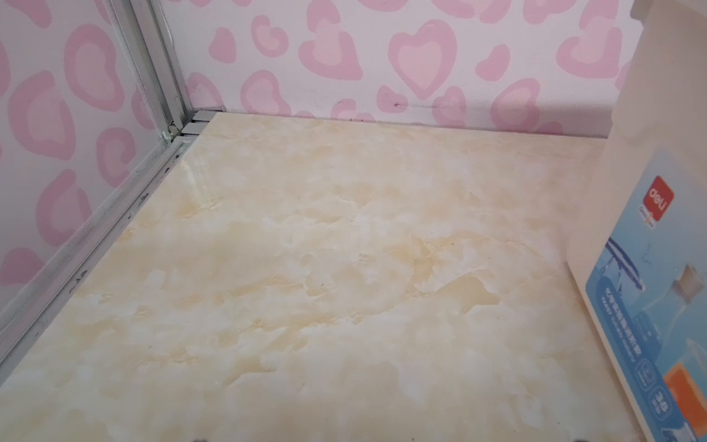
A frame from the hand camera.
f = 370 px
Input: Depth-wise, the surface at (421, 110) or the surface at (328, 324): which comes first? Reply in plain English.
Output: That would be the surface at (328, 324).
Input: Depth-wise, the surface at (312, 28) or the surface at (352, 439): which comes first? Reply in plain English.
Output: That would be the surface at (352, 439).
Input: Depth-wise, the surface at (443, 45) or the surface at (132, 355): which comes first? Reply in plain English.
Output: That would be the surface at (132, 355).
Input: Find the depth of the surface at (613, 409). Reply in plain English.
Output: 7.2 inches from the camera.
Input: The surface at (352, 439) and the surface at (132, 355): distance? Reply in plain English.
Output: They're about 5.4 inches apart.
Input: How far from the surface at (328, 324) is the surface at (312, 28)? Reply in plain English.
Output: About 12.3 inches, straight-line.
